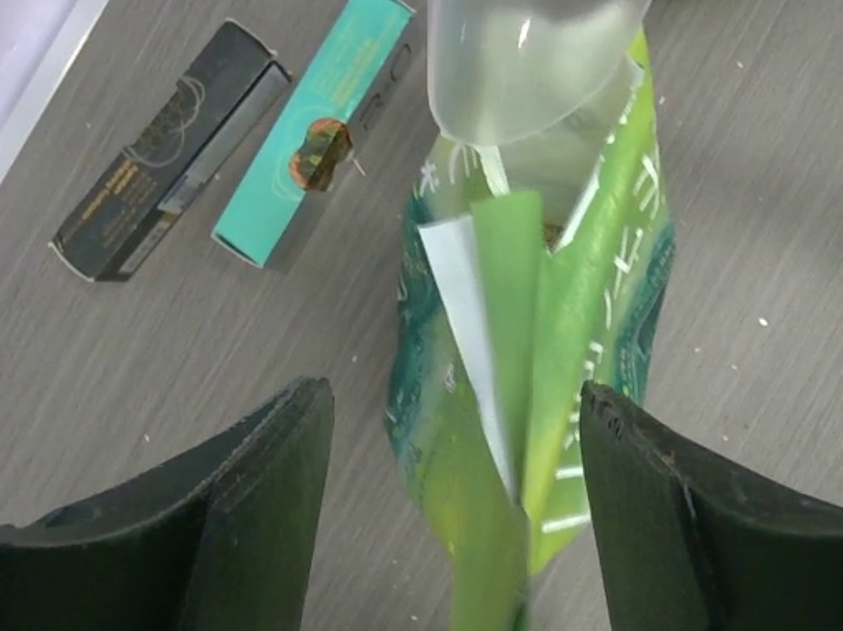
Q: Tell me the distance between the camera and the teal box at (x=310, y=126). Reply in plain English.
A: The picture puts the teal box at (x=310, y=126) at a depth of 0.404 m.
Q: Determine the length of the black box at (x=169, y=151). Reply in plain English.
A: The estimated length of the black box at (x=169, y=151) is 0.188 m.
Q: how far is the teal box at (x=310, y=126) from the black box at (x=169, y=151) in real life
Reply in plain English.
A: As the crow flies, the black box at (x=169, y=151) to the teal box at (x=310, y=126) is 0.092 m.
